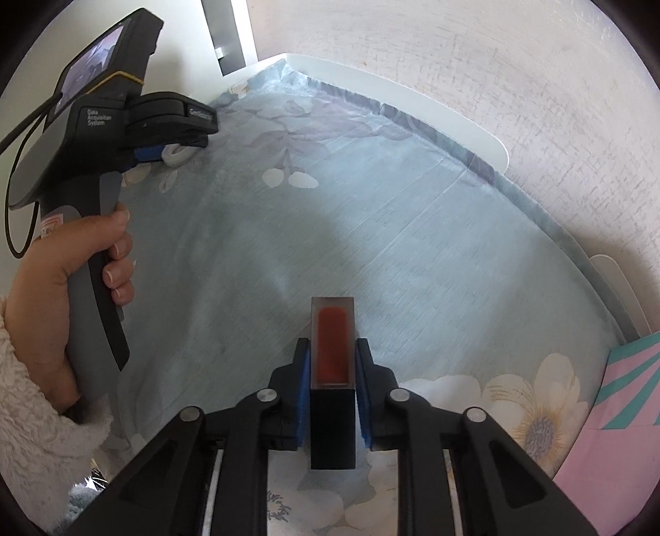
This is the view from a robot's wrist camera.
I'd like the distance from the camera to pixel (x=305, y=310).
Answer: 13.5cm, roughly.
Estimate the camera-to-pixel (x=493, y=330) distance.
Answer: Estimated at 12.3cm.
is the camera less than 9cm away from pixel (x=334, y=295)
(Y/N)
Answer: N.
